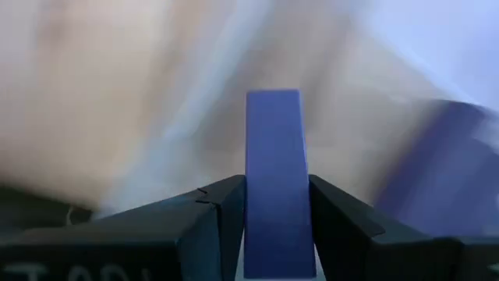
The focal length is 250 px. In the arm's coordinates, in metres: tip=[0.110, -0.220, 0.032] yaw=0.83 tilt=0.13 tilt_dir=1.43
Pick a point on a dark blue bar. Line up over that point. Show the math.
Dark blue bar: pixel (274, 183)
Where the gripper would land: (275, 187)
Error right in the image ≈ -0.003 m
Error up in the image ≈ 0.008 m
Image right, in the arm's axes = (cos(yaw), sin(yaw)) = (cos(0.83), sin(0.83)) = (0.675, 0.738)
Image up, in the arm's axes = (-sin(yaw), cos(yaw)) = (-0.738, 0.675)
Move = error right * image right + error up * image up = -0.003 * (0.675, 0.738) + 0.008 * (-0.738, 0.675) = (-0.008, 0.003) m
New position = tip + move = (0.110, -0.220) + (-0.008, 0.003) = (0.102, -0.217) m
Distance to move = sqrt((-0.008)^2 + 0.003^2) = 0.009 m
Lined up already (within 0.02 m)? 0.009 < 0.02, so yes
